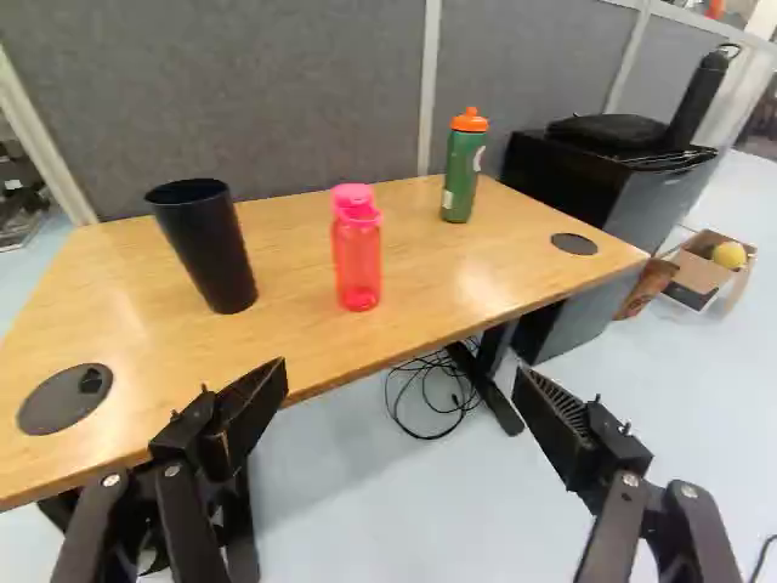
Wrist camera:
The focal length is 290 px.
the pink bottle at (357, 253) major axis length = 6.9 inches
the pink bottle at (357, 253) est. width = 2.5 inches
the black cup measured width = 3.2 inches
depth to the wooden table = 17.6 inches
nearer to lens (the green bottle at (463, 173) / the black cup) = The black cup
